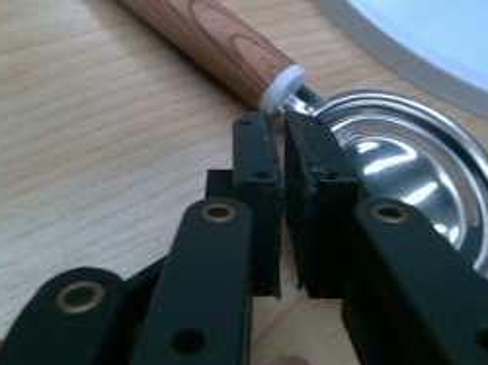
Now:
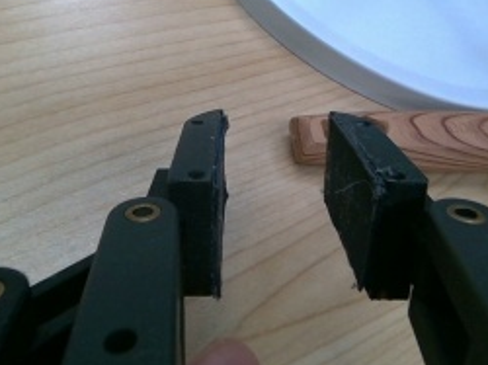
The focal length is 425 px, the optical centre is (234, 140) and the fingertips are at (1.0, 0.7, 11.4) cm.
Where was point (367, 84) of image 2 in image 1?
[452, 91]
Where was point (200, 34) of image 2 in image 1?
[293, 44]
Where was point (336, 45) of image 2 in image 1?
[421, 53]
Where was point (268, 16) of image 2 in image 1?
[355, 26]
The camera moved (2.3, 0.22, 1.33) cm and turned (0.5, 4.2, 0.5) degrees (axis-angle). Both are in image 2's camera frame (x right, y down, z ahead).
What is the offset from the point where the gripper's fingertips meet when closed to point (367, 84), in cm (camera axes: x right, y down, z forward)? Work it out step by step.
In image 1: (452, 91)
Lens distortion: small
Corrected for the turn = (452, 91) rotated by (-0.5, -4.2, -0.5) degrees = (413, 95)
Shift in x = 413 - 367 = 46 px
Pixels from centre = 413 - 234 = 179 px
Depth = (focal length * move right - pixels from centre * move ahead) / shift = (425 * 2.3 - 179 * 1.33) / 46 = (977.5 - 238.07) / 46 = 739.43 / 46 = 16.1 cm
Right of the camera = (x - centre x) * depth / focal length = (367 - 234) * 16.1 / 425 = 5.0 cm
Down from the camera = (y - centre y) * depth / focal length = (84 - 140) * 16.1 / 425 = -2.1 cm
From the fingertips = (right, down, depth) - fingertips = (5.0, -2.1, 16.1) - (1.0, 0.7, 11.4) = (4.0, -2.8, 4.7) cm
Between the fingers? no
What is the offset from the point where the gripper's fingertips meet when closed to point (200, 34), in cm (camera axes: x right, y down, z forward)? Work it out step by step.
In image 1: (293, 44)
Lens distortion: small
Corrected for the turn = (293, 44) rotated by (-0.5, -4.2, -0.5) degrees = (261, 48)
Shift in x = 261 - 200 = 61 px
Pixels from centre = 261 - 234 = 27 px
Depth = (focal length * move right - pixels from centre * move ahead) / shift = (425 * 2.3 - 27 * 1.33) / 61 = (977.5 - 35.91) / 61 = 941.59 / 61 = 15.4 cm
Right of the camera = (x - centre x) * depth / focal length = (200 - 234) * 15.4 / 425 = -1.2 cm
Down from the camera = (y - centre y) * depth / focal length = (34 - 140) * 15.4 / 425 = -3.8 cm
From the fingertips = (right, down, depth) - fingertips = (-1.2, -3.8, 15.4) - (1.0, 0.7, 11.4) = (-2.2, -4.5, 4.0) cm
Between the fingers? no
